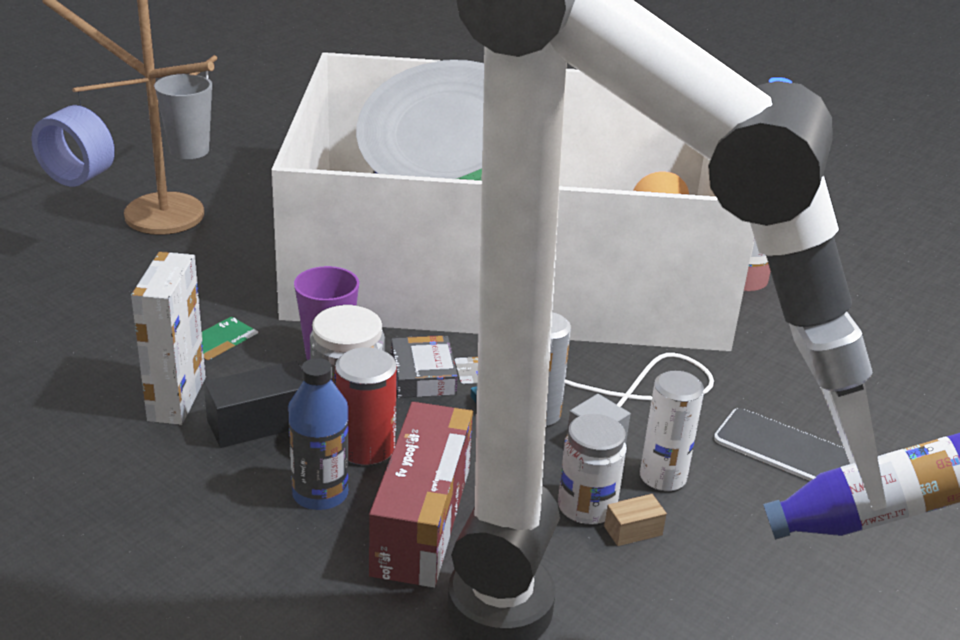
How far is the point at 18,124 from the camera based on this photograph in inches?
80.69

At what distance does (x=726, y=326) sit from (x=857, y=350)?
0.701m

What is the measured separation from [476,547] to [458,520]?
0.198m

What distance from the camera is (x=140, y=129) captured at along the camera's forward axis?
6.753ft

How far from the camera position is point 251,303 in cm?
161.9

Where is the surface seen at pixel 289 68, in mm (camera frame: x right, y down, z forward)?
(-370, -488, 2324)

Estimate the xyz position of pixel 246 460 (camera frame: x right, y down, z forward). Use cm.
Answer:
(-26.3, 15.8, 134.8)

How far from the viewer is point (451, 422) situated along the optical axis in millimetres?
1287

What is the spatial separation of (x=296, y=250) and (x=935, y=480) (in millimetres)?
866

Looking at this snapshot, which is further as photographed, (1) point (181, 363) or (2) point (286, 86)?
(2) point (286, 86)

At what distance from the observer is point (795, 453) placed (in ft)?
4.581

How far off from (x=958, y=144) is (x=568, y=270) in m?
1.039

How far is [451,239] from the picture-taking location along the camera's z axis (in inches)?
59.45

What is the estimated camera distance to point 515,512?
1.072 meters

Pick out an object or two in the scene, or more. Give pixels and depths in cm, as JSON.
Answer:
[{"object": "can", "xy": [368, 403], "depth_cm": 129.8}]

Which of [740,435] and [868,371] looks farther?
[740,435]

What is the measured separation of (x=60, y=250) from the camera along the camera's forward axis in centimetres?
170.8

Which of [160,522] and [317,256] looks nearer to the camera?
[160,522]
